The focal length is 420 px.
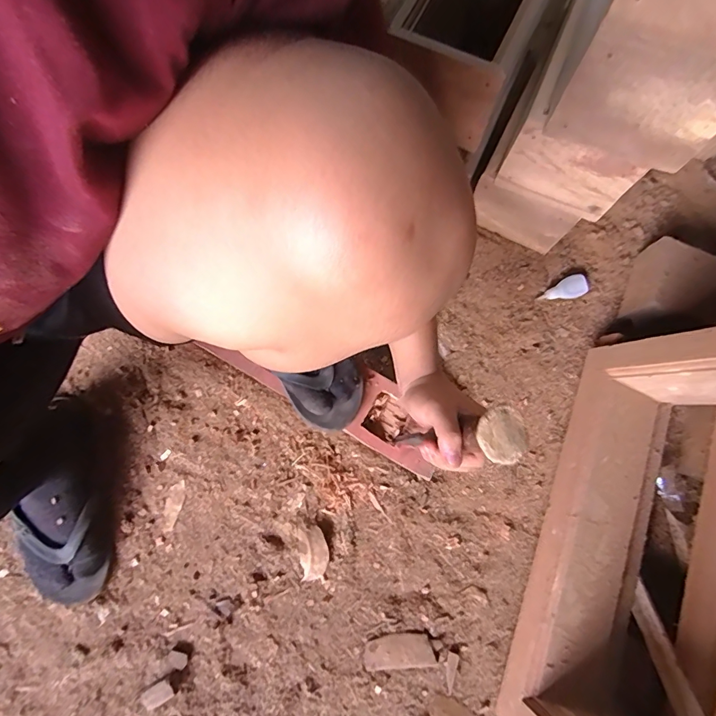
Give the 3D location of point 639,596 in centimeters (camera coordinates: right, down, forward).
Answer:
(35.9, 30.3, 54.4)

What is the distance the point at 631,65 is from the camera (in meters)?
0.350

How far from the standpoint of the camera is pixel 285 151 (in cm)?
15.1

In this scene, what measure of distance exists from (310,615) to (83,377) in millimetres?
478

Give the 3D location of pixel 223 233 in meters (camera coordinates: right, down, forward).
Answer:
(-0.056, -0.052, 0.175)

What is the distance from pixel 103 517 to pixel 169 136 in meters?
0.577

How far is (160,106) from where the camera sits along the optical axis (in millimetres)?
178

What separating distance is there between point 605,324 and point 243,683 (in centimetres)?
72.3

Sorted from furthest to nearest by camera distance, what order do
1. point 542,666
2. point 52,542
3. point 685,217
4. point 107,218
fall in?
point 685,217 → point 52,542 → point 542,666 → point 107,218

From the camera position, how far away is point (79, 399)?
24.67 inches

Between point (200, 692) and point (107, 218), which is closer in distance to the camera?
point (107, 218)

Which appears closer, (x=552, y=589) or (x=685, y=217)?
(x=552, y=589)

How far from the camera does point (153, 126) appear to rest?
0.184 m

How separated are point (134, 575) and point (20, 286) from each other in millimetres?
525

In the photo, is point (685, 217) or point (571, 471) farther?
point (685, 217)

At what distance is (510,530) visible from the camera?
1.981 feet

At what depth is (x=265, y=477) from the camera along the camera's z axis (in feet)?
2.059

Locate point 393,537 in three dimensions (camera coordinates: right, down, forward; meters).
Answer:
(0.051, 0.252, 0.604)

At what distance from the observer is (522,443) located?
0.341 metres

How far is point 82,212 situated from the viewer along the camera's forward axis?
204mm

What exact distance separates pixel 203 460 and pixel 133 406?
13.3 cm

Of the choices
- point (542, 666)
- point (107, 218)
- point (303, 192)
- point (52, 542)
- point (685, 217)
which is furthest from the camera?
point (685, 217)

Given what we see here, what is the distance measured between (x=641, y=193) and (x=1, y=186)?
0.822m
